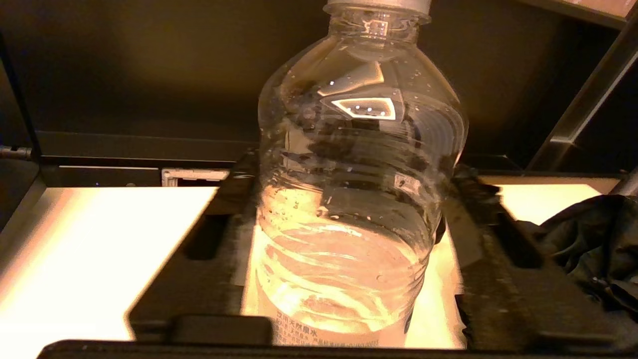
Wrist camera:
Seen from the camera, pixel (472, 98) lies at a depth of 0.488 metres.
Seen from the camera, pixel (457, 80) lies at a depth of 0.463 metres.
